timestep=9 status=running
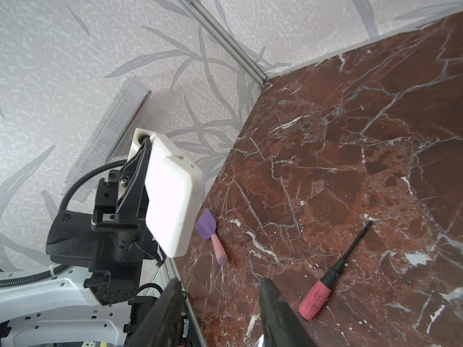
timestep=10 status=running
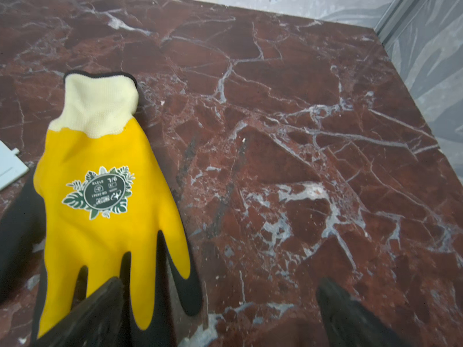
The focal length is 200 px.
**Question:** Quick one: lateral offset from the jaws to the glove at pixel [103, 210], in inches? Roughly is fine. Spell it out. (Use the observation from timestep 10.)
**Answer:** Three inches left

